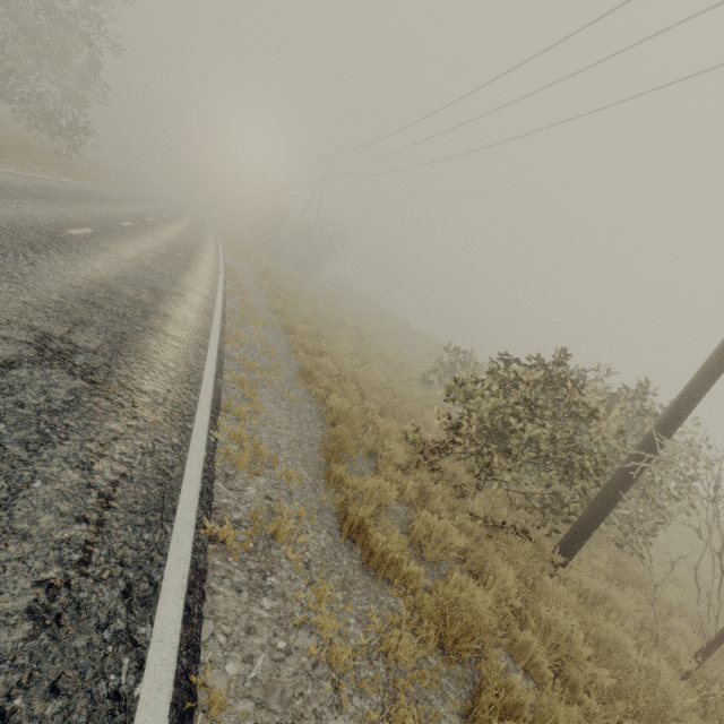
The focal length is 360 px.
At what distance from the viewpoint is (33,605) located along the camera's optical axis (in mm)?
1983

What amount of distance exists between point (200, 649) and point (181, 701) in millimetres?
337

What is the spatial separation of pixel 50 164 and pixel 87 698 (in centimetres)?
2721

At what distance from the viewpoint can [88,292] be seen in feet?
19.9

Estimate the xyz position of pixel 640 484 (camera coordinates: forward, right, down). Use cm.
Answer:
(712, 549, 241)

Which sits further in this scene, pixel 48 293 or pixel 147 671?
pixel 48 293

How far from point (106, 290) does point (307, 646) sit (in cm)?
668

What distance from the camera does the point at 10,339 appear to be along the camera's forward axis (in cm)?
388

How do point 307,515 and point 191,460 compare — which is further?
point 307,515

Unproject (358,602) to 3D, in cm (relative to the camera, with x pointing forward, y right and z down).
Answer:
(338, -4, 224)

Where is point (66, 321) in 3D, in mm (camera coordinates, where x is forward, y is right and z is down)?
(4828, -3945, -536)

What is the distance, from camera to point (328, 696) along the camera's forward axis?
252cm

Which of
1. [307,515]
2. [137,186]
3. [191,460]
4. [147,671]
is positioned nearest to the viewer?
[147,671]

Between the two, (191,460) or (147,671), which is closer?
(147,671)

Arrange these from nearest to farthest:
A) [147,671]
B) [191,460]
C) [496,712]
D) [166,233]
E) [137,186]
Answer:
[147,671] < [496,712] < [191,460] < [166,233] < [137,186]

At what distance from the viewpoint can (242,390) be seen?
20.3 ft

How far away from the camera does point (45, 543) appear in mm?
2291

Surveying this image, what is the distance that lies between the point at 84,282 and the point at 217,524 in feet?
18.0

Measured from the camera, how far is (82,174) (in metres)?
22.8

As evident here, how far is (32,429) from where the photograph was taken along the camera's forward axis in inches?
118

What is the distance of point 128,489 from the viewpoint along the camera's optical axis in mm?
3000

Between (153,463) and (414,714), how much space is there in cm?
291
